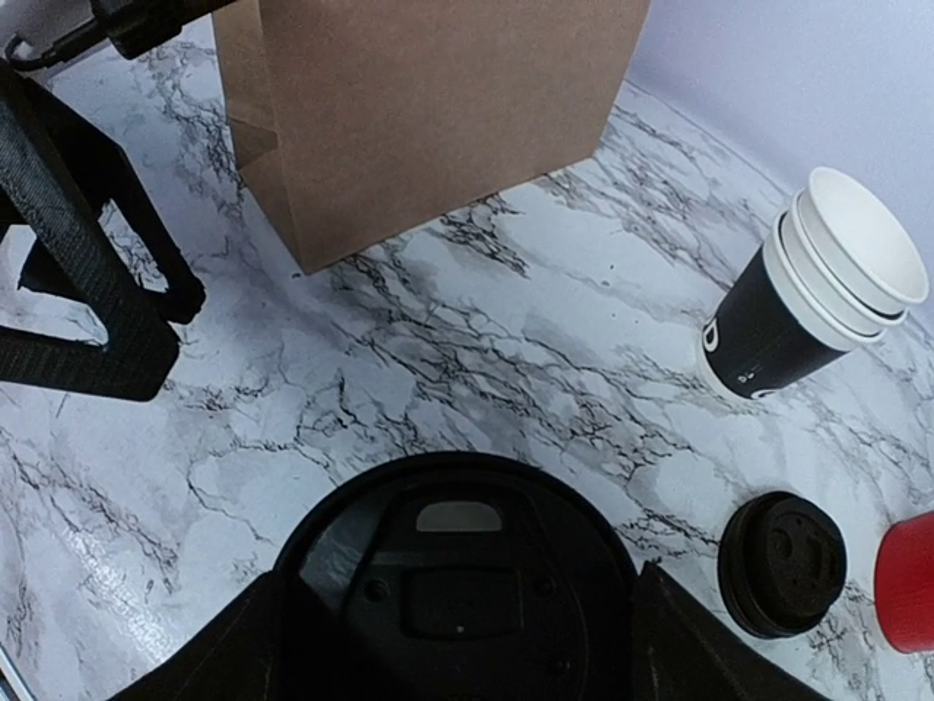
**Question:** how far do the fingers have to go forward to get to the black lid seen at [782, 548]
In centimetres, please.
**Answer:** 9.0 cm.

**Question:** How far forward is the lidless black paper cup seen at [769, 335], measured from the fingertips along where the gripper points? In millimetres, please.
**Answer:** 152 mm.

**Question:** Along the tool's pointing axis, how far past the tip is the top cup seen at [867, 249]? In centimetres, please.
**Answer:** 12.2 cm.

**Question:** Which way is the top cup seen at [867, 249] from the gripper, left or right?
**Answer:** Right.

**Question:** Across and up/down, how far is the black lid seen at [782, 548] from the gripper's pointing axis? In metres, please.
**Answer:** Right 0.182 m / down 0.111 m.

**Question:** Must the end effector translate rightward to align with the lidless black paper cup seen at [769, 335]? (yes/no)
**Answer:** Yes.

